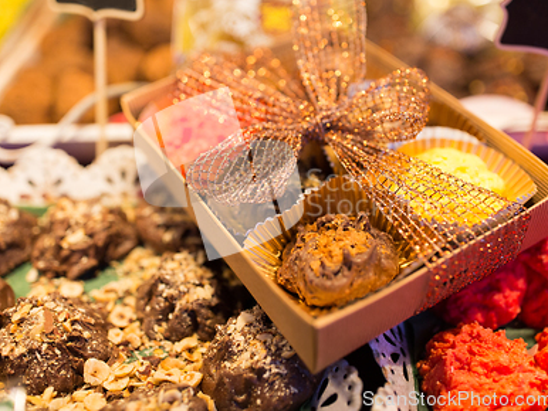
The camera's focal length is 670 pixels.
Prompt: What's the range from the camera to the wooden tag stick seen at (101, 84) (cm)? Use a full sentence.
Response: In this image, the depth of the wooden tag stick seen at (101, 84) is roughly 31.1 centimeters.

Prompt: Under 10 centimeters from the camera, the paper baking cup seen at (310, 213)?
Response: No.

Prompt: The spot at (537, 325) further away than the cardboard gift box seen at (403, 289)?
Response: Yes.

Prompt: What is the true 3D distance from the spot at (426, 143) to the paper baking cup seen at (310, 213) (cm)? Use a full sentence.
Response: The spot at (426, 143) and the paper baking cup seen at (310, 213) are 6.0 centimeters apart.

